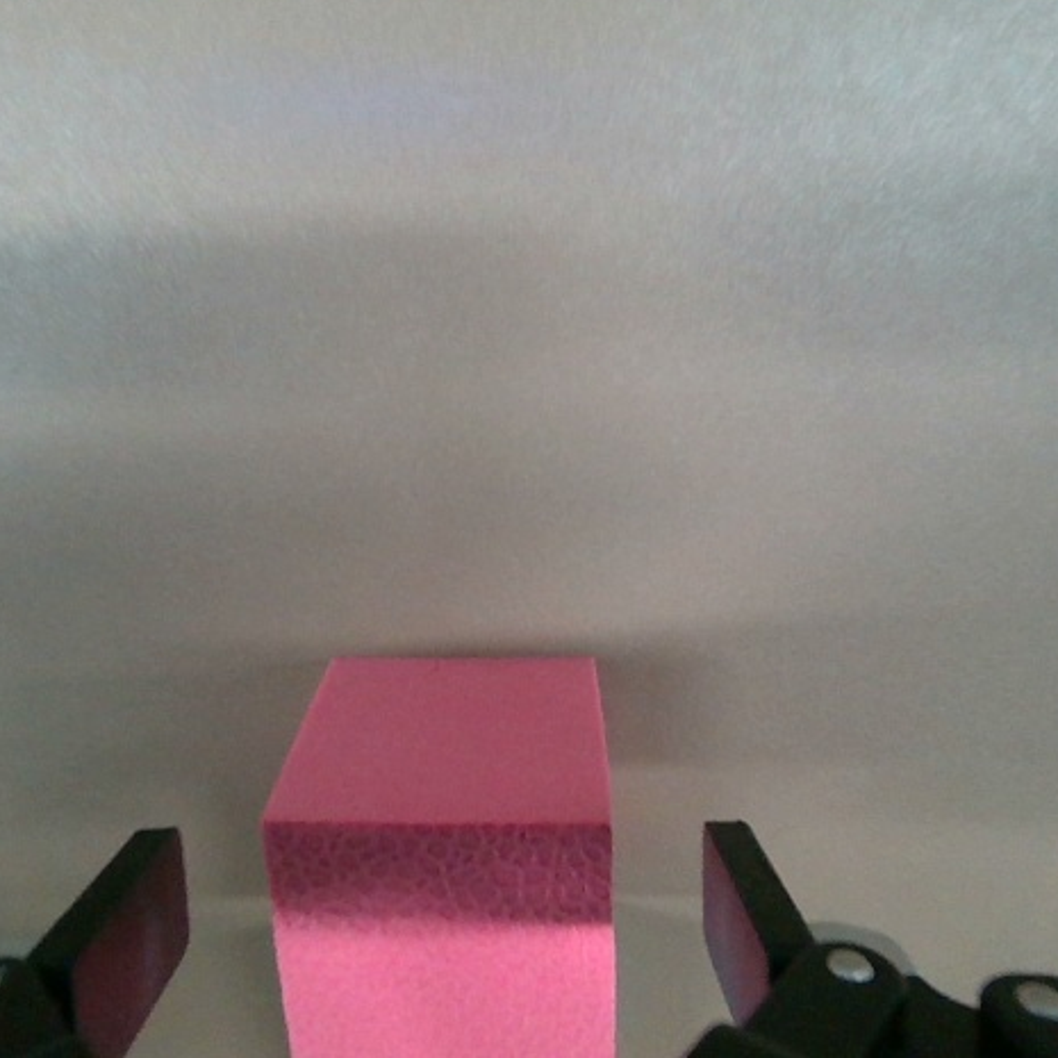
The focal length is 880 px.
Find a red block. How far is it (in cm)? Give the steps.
Location: (437, 845)
Endpoints: (265, 857), (610, 857)
Size in the image = 610 - 265 = 345 px
Actual size ~ 5.5 cm
Depth = focal length * actual size / size in the image = 880 * 5.5 / 345 = 14.0 cm
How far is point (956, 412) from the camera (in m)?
0.17
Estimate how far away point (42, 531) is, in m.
0.19
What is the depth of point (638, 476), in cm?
18.2
